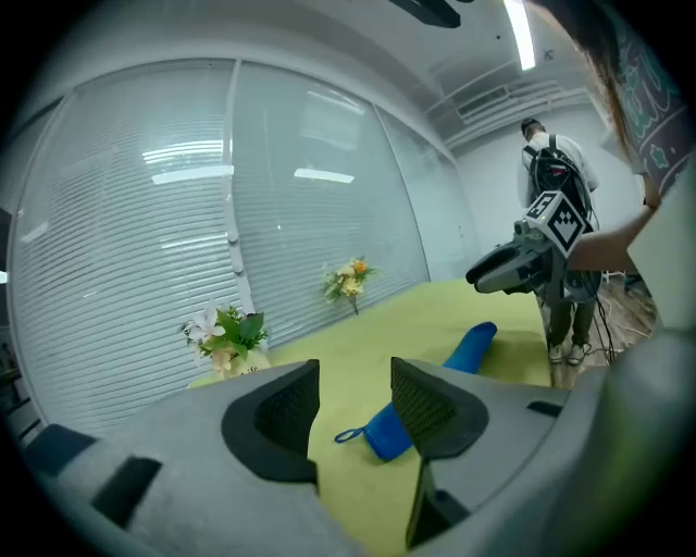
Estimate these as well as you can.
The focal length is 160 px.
> distance from camera to the point at (412, 410)?
Estimated at 81mm.
> distance from camera to the point at (227, 248)?
Estimated at 426mm.
> distance from camera to the point at (365, 212)?
Estimated at 796mm.
> distance from camera to the point at (417, 262)?
Estimated at 1021mm.
